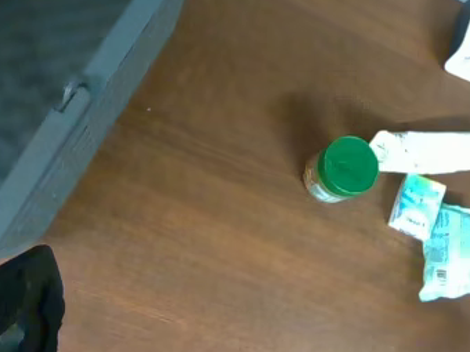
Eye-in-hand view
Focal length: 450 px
Input: Which side, right or left, should the arm veer to avoid clipping the green packet @ (463,224)?
[A] right
[B] left
Output: [B]
Input: Swiping on a touchscreen showing this image from the green round lid straight over to the whitish packet @ (419,193), would the swipe go right or left?
[A] right
[B] left
Output: [A]
Input: Is pulling the green round lid to the right in the photo a way to move it away from the green packet @ (463,224)?
[A] no
[B] yes
Output: [A]
Input: Scrolling through this picture from its lower end, which of the green round lid or the green packet @ (463,224) do you come across first?
[A] the green packet
[B] the green round lid
Output: [A]
Input: Pushing the whitish packet @ (419,193) rightward: does that bring it nearer the image centre?
[A] no
[B] yes
Output: [A]
